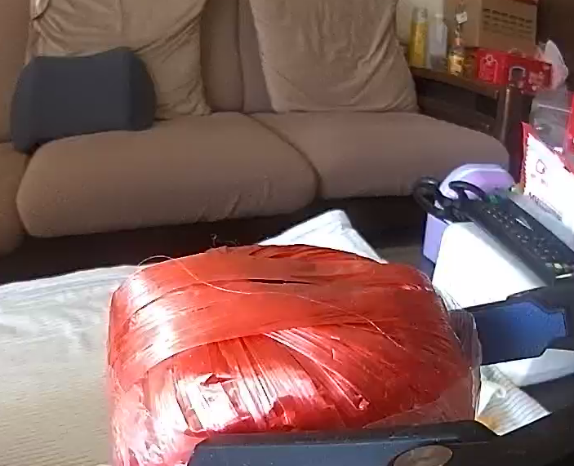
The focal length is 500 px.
Input: Which is the more faraway one, pixel (53, 372) or pixel (160, 117)?
Output: Pixel (160, 117).
Input: Which is the more faraway one, pixel (553, 8) or pixel (240, 135)?
Output: Pixel (553, 8).
Input: Which is the more faraway one, pixel (304, 375) or pixel (515, 246)?
Output: Pixel (515, 246).
Input: Tell me the distance from the camera to pixel (101, 101).
Output: 4.0 feet.
Input: Let me check the distance from pixel (515, 246) to pixel (553, 8).
Output: 7.4 feet.
Input: How far is pixel (240, 135) from pixel (304, 375)?
Output: 3.8 feet.
